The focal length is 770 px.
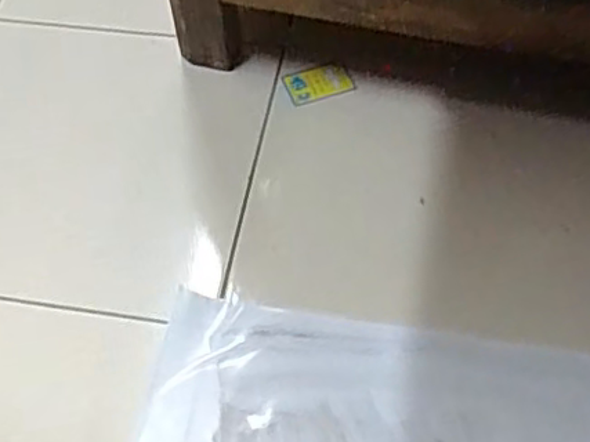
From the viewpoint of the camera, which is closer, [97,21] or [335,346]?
[335,346]

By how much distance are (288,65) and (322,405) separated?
33.2 centimetres

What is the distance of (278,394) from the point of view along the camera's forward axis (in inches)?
21.07

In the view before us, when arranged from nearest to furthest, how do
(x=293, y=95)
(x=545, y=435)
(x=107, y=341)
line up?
(x=545, y=435) → (x=107, y=341) → (x=293, y=95)

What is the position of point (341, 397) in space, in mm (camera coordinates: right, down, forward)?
(32, 121, 532)

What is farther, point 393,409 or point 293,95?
point 293,95

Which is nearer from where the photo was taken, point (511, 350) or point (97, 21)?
point (511, 350)

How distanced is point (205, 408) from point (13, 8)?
48.1cm

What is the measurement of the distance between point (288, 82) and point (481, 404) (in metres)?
0.339

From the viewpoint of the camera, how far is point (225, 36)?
0.691 m

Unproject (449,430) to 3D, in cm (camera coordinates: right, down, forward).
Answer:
(10.3, 13.9, 51.4)

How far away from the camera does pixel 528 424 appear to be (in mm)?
511

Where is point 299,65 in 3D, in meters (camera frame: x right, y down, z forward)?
(0.004, -0.145, 0.720)

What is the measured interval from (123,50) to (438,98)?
1.007 feet

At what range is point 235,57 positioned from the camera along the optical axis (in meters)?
0.717

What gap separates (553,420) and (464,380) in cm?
6.1

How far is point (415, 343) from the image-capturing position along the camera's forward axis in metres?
0.549

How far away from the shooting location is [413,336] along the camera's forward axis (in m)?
0.552

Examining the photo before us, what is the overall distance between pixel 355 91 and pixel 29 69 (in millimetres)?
321

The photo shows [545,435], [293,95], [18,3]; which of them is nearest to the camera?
[545,435]

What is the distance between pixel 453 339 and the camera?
55.1cm

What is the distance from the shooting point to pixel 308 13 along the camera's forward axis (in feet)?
2.068

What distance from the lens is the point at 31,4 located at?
0.784m
